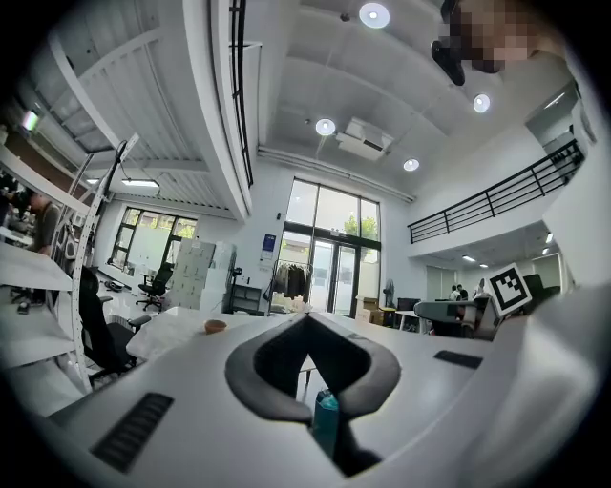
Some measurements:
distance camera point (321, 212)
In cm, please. Depth: 478.8 cm.
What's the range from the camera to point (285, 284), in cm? Its depth is about 346.2 cm.
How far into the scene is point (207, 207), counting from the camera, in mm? 3573 mm from the camera.
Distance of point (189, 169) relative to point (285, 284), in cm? Roughly 309.4 cm in a straight line.
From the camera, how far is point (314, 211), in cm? The depth is 472.3 cm.
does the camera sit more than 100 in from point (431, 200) yes
